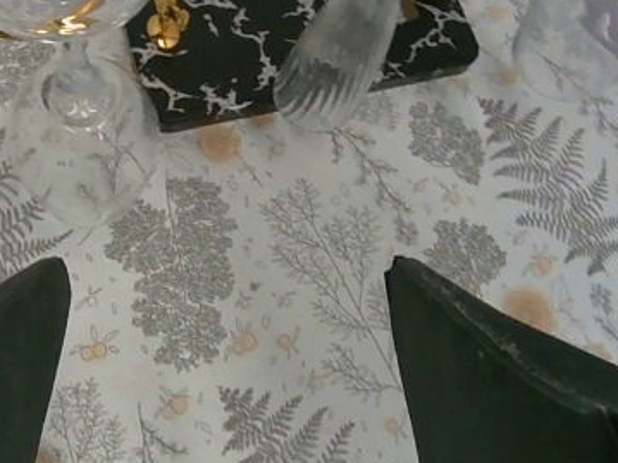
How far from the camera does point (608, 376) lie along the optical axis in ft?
0.29

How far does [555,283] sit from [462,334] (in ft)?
1.43

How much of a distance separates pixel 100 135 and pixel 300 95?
14.5 centimetres

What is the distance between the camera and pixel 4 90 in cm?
45.4

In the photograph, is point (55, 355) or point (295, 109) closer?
point (55, 355)

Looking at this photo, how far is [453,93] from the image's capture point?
54.0 cm

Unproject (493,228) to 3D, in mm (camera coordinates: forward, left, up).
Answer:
(515, -134, 3)

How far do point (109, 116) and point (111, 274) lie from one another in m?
0.17

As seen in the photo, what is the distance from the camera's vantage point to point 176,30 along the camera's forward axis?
0.47 metres

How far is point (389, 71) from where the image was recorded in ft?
1.67

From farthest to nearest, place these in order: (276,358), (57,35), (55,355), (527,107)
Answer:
(527,107)
(276,358)
(57,35)
(55,355)

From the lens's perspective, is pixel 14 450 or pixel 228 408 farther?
pixel 228 408

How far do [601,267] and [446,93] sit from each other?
0.566ft

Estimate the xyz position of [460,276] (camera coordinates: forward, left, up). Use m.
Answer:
(0.498, -0.106, -0.031)

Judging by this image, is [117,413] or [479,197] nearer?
[117,413]

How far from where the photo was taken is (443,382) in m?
0.12

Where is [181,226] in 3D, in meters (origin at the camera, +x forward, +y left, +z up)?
(0.459, 0.088, 0.004)

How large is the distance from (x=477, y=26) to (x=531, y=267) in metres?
0.20

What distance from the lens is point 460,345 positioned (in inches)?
4.25

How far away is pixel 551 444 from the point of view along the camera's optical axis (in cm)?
7.9

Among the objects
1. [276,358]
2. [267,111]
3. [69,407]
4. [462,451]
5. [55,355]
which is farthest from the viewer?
[267,111]

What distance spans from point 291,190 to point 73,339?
181mm

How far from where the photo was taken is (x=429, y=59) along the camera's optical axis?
52.1 cm
